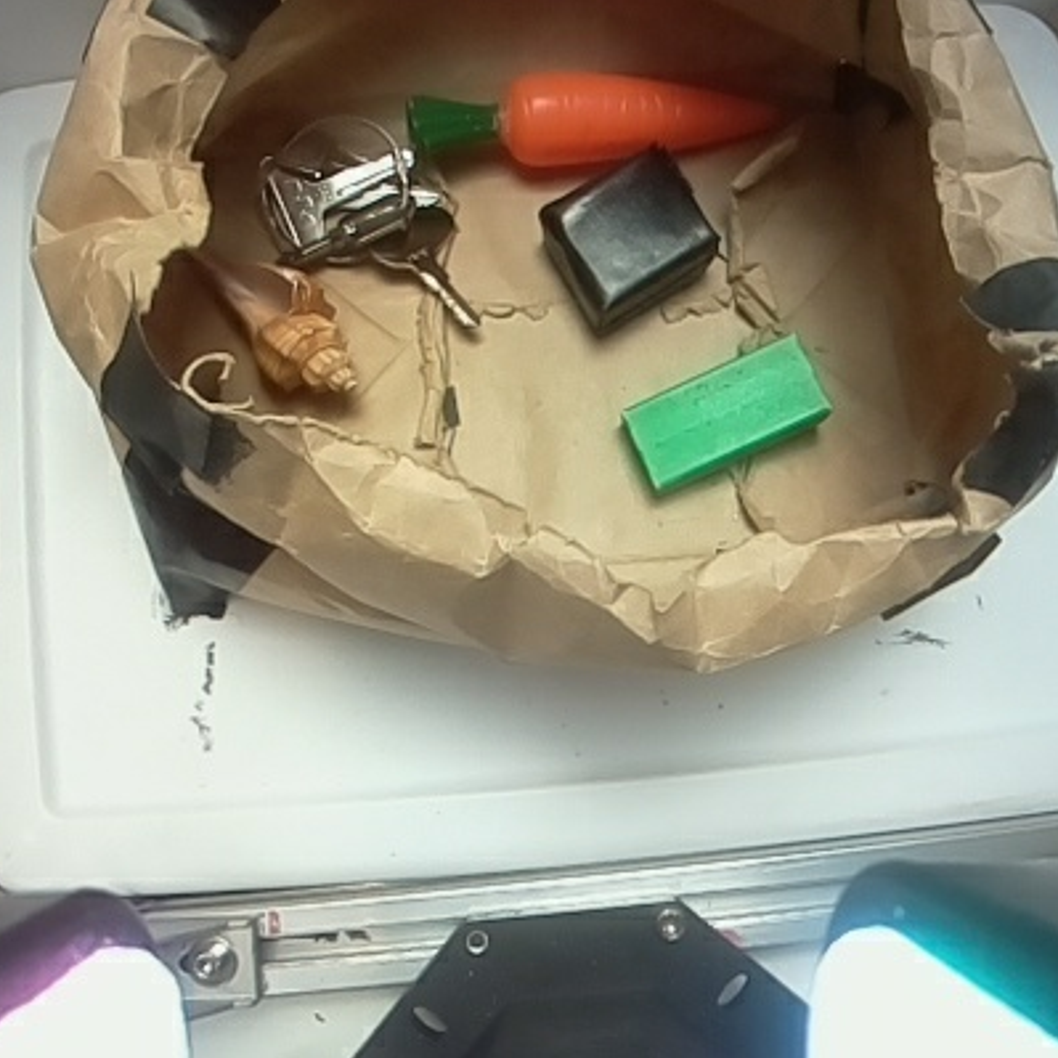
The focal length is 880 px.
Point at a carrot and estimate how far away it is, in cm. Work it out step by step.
Location: (560, 117)
Edges: (409, 119), (780, 119)
Size in the image = 780 − 409 = 371 px
True size ≈ 13.0 cm
Distance = focal length × true size ÷ size in the image = 880 × 13.0 ÷ 371 = 30.8 cm
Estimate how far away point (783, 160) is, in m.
0.297
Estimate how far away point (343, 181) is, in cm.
30.3
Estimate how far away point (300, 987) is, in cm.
28.5
